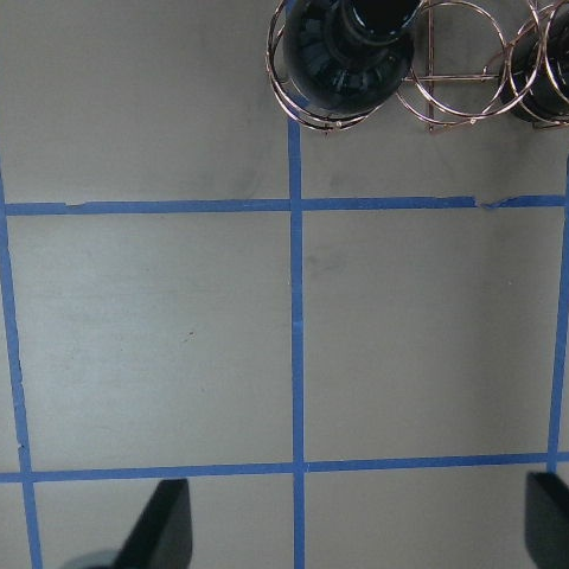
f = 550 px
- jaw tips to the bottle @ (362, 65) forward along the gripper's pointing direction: 12.6 centimetres
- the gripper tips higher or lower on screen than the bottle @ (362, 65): lower
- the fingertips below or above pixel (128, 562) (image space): above
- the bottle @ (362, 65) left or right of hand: right
